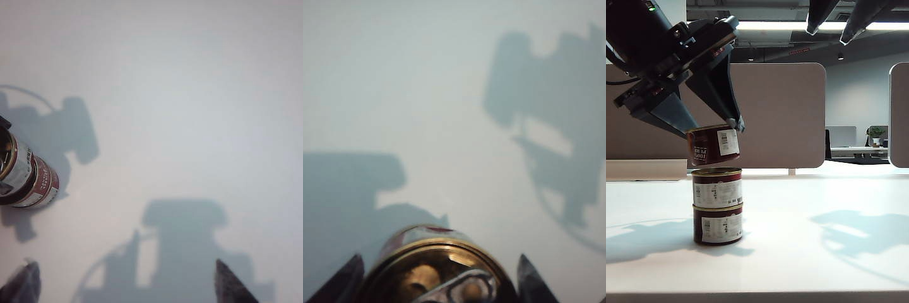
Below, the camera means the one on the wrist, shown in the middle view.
The spot at (498, 141) vs the gold lid at pixel (439, 274): is the first one nearer the camera?
[a] Yes
[b] No
b
depth of the spot at (419, 129)
[a] 0.372 m
[b] 0.224 m
b
Guess how far the spot at (542, 59) is from the lens.
[a] 0.454 m
[b] 0.267 m
[c] 0.773 m
b
Can you measure the spot at (531, 48) to the gold lid at pixel (439, 274)?
[a] 0.147 m
[b] 0.366 m
[c] 0.232 m
[d] 0.579 m
c
How far is the spot at (578, 170) from where the picture was taken?
[a] 0.544 m
[b] 0.249 m
b
How far does the camera sit from the spot at (399, 270)?
[a] 0.058 m
[b] 0.095 m
b
Using depth, how far is the spot at (578, 170) from the spot at (498, 141)?
[a] 0.152 m
[b] 0.040 m
[c] 0.077 m
[d] 0.297 m
c
I want the one farther from the camera, the spot at (531, 48) or the spot at (371, 257).
[a] the spot at (371, 257)
[b] the spot at (531, 48)
b
